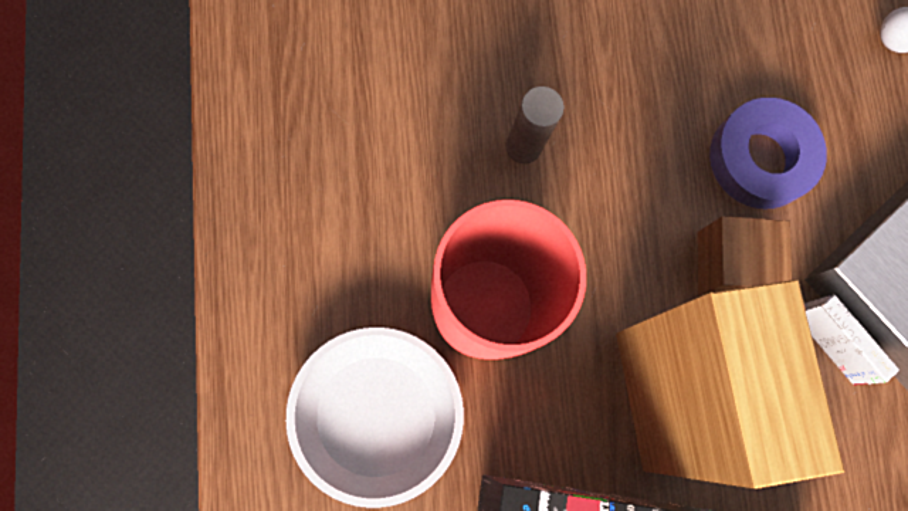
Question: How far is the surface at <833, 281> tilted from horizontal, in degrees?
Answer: 90°.

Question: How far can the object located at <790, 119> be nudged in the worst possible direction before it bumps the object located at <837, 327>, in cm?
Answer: 6.1 cm.

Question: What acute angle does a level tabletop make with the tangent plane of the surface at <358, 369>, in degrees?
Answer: 1°.

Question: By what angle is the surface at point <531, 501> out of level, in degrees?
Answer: 0°.

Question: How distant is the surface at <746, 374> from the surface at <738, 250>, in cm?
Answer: 14.4 cm.

